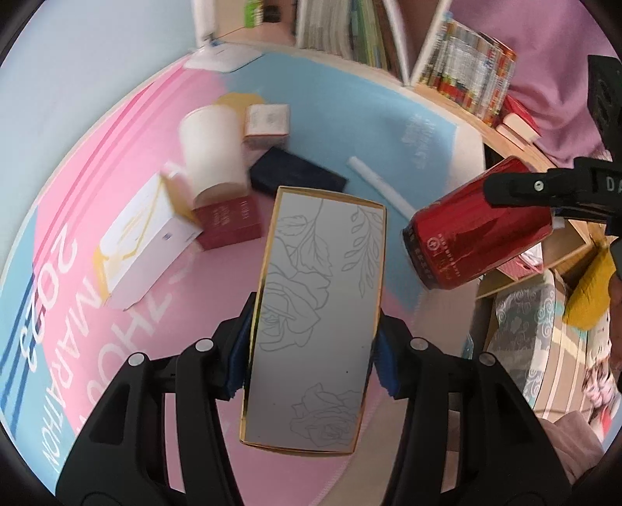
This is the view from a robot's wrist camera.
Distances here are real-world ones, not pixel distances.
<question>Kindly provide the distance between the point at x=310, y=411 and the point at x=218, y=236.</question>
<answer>0.153 metres or so.</answer>
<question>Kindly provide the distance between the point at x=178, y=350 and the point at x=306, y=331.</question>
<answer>0.153 metres or so.</answer>
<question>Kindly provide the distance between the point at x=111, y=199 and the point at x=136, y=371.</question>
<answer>0.268 metres or so.</answer>
